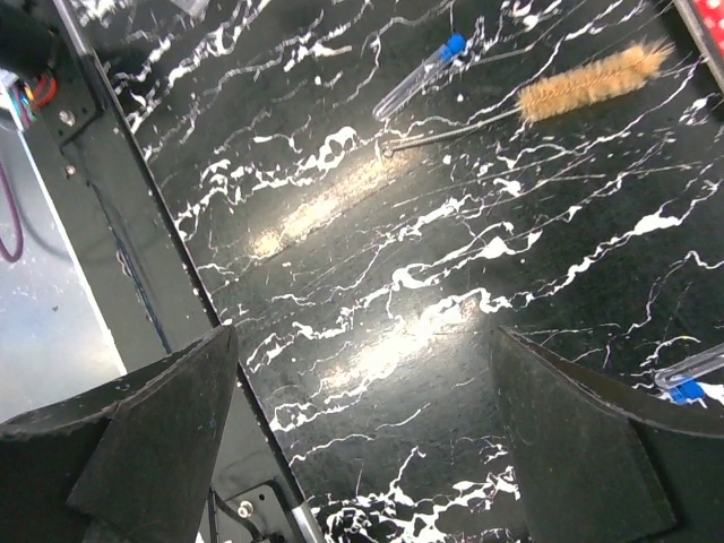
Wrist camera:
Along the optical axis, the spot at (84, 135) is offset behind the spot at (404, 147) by 4 inches.
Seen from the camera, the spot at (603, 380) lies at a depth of 4 inches.
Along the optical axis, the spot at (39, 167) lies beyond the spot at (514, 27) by 6 inches.
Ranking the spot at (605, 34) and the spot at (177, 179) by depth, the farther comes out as the spot at (177, 179).
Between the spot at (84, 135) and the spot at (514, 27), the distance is 17 inches.
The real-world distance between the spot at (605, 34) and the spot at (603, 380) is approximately 13 inches.
